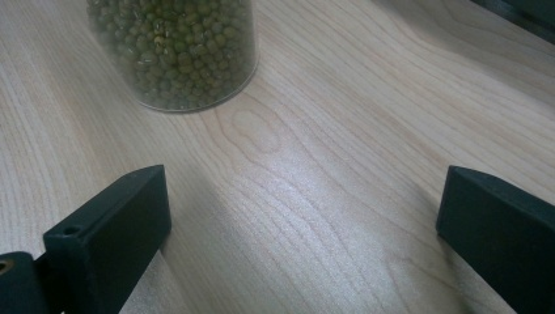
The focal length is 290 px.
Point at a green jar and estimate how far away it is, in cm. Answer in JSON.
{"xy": [178, 42], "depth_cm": 7.6}
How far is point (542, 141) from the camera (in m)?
0.090
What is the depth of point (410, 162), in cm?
8.7
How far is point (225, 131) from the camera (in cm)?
9.3
